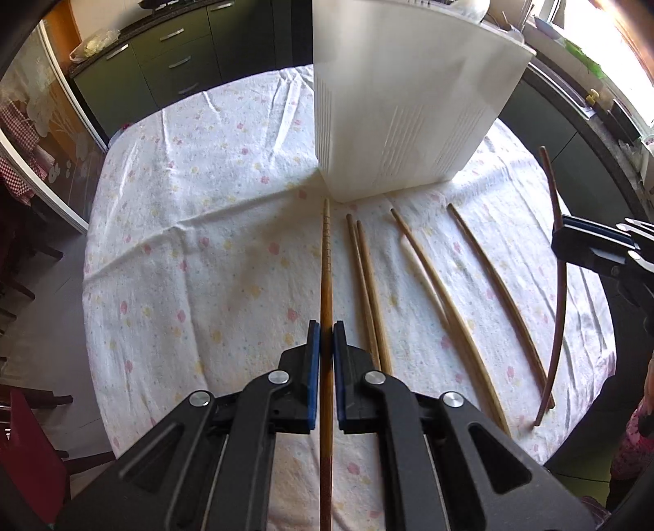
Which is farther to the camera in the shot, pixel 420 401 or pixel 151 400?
pixel 151 400

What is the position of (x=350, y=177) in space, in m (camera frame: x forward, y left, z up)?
(0.169, -0.019, 0.064)

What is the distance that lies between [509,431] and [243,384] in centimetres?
21.8

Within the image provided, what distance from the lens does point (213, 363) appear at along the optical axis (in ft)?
0.499

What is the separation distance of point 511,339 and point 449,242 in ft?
0.335

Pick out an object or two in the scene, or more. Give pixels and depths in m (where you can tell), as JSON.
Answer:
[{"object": "wooden chopstick", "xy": [325, 261]}, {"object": "white utensil caddy", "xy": [392, 122], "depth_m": 0.126}]

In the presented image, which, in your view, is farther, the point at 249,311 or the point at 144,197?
the point at 144,197

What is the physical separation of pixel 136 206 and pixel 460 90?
29.1 centimetres

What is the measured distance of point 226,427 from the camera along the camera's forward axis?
0.063m

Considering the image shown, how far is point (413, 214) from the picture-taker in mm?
199

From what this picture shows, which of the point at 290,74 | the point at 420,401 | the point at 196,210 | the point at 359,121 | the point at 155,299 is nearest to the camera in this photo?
the point at 420,401

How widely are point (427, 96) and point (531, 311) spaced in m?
0.202

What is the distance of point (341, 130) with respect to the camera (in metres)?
0.128

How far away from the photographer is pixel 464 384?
151 millimetres

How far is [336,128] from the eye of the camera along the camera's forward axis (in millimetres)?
130

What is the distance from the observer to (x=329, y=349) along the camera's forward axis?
0.112 m

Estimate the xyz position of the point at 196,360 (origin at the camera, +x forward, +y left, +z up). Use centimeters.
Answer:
(15.2, 9.0, -6.5)

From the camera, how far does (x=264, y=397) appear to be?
7.0cm
